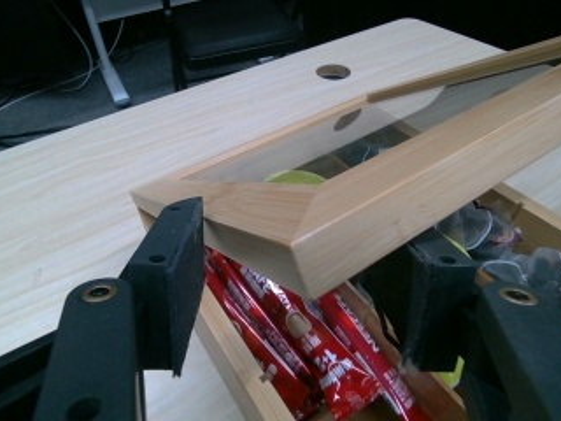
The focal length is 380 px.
Report the depth value at the lid at pixel (411, 176). No need to be exact. Answer in a sentence.

The camera is 8 cm from the lid at pixel (411, 176).

I'd like to know the distance between the lid at pixel (411, 176) and point (540, 116). No need to be exact. Tell me briefly.

Roughly 4 cm in a straight line.

Answer this for the image: point (337, 18) closer to the camera than point (260, 353)? Return a boolean.

false

